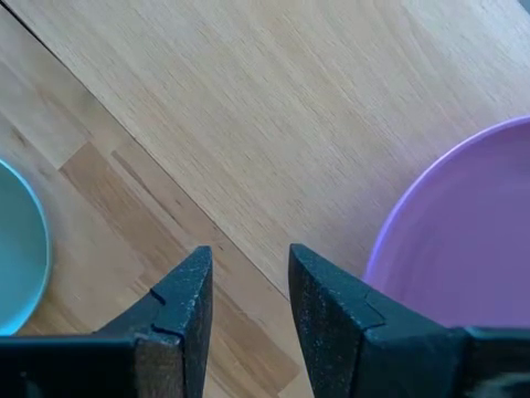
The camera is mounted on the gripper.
the purple plate at pixel (483, 226) separation from fingertips = 15.0 centimeters
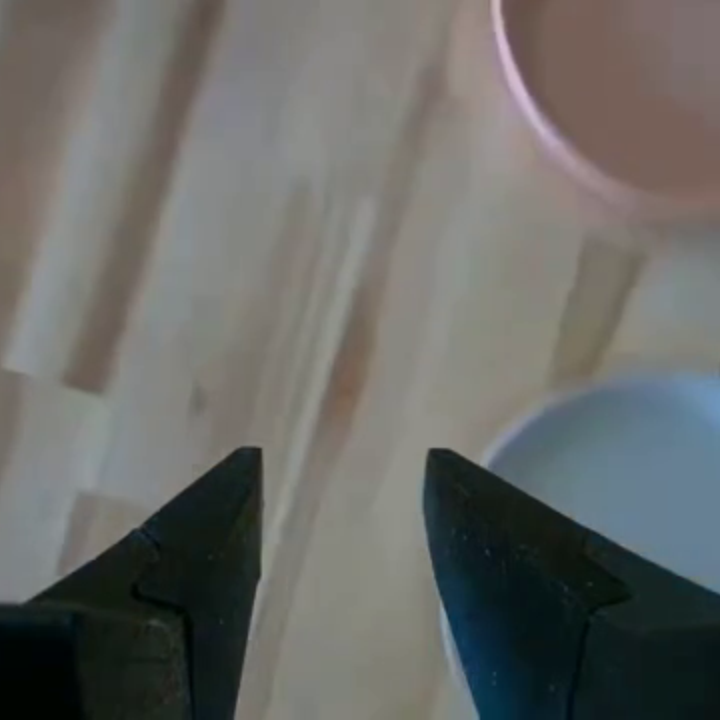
the off-white plate at pixel (651, 499) separation from fingertips = 25.1 centimeters
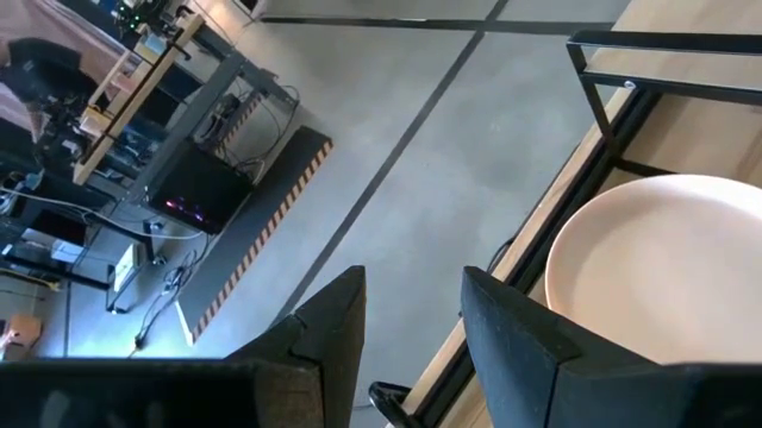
the cream plate at pixel (667, 262) separation from fingertips = 31.2 centimeters
